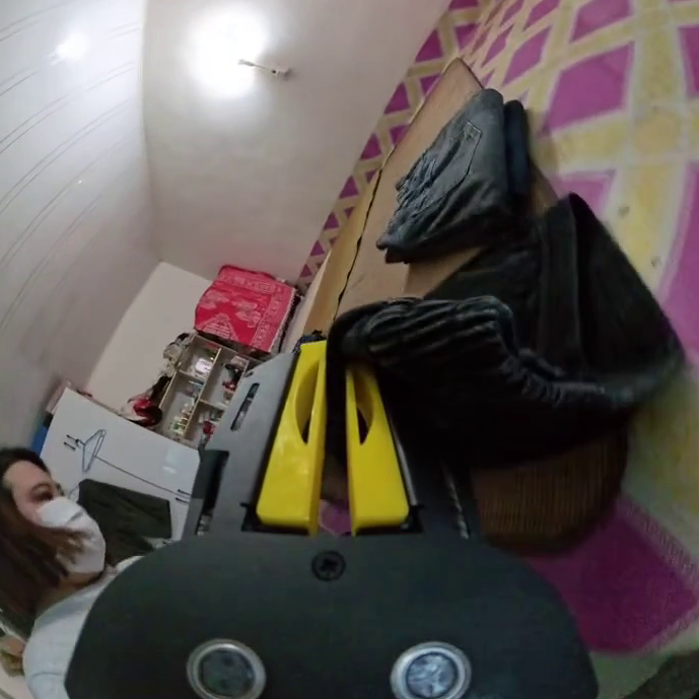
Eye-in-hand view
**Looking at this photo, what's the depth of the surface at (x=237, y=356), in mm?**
Close to 3115 mm.

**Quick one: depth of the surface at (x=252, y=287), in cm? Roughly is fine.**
Estimated at 309 cm.

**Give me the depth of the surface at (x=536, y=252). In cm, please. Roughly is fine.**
I'd say 26 cm.

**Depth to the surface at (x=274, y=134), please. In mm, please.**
I'd say 1691 mm.

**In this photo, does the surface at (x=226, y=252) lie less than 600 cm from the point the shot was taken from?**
Yep

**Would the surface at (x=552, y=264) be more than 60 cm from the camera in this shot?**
Nope

